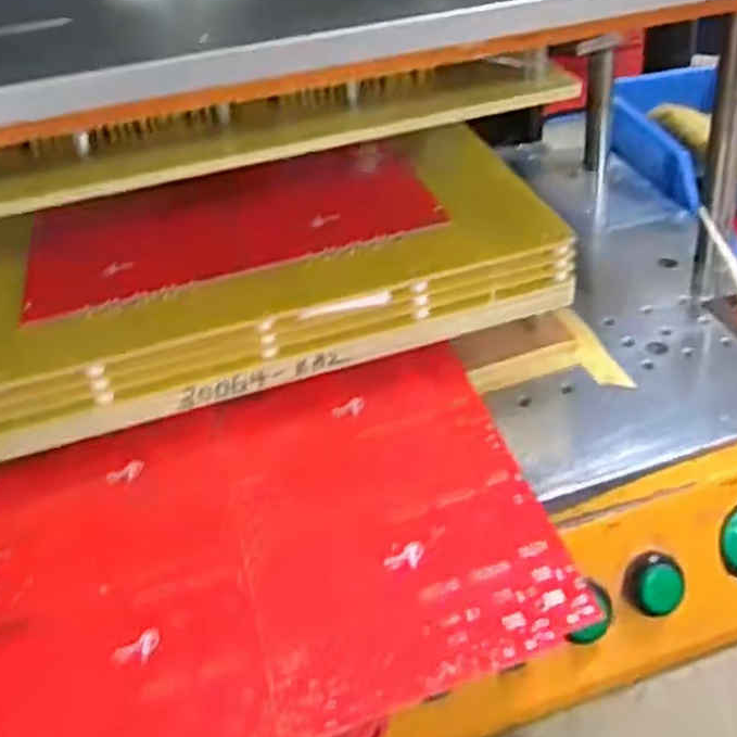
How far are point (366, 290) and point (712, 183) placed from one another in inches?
10.76

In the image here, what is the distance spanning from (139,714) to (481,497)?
18.7 cm

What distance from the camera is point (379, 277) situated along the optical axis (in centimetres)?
50.2

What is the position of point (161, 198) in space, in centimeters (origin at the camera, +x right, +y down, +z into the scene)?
(-13.6, -11.5, 54.2)

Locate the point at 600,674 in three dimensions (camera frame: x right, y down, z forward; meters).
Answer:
(0.122, 0.153, 0.472)

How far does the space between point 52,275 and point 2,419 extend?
9.4 cm

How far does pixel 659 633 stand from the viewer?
0.473m

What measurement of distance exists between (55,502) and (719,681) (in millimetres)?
369

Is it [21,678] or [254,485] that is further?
[254,485]

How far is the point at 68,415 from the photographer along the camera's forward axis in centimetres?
48.1

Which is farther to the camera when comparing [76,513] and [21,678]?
[76,513]

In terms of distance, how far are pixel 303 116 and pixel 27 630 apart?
287 mm

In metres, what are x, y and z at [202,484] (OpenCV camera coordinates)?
(-0.090, 0.058, 0.482)

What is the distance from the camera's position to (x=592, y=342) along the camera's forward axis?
554 mm

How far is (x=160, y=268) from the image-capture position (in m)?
0.527

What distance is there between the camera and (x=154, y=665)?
1.365 ft

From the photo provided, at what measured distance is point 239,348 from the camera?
1.618ft

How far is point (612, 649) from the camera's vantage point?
0.472 m

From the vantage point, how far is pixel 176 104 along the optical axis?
0.350 meters

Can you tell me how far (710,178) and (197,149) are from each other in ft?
1.191
